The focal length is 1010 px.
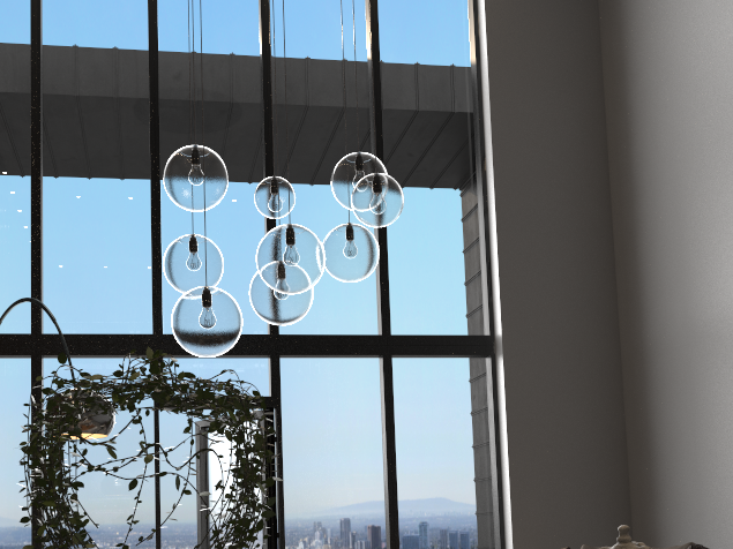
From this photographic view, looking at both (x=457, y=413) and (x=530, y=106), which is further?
(x=530, y=106)

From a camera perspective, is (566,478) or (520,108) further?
(520,108)

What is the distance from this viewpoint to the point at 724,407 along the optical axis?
645 centimetres

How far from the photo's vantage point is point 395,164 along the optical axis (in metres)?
8.20

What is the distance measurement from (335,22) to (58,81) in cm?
221

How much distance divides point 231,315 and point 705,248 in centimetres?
437

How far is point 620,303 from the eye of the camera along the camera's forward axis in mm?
7946

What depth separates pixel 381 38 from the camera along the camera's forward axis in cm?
845

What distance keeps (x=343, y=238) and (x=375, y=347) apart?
3.66m

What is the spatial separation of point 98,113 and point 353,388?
2.81 m

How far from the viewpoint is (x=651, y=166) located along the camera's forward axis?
7589 millimetres

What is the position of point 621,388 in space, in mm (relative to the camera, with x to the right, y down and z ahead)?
(1963, 877, 7812)

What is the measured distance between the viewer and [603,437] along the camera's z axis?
7677 millimetres

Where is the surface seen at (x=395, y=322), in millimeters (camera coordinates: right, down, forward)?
(223, 373, 7855)

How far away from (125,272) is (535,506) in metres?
3.51

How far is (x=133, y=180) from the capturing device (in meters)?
7.71

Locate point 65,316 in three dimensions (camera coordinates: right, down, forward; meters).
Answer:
(-2.20, 0.30, 7.34)

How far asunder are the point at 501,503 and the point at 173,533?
57.4 feet

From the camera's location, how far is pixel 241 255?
7738 millimetres

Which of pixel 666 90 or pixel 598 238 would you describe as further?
pixel 598 238

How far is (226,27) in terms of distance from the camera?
8.19 meters
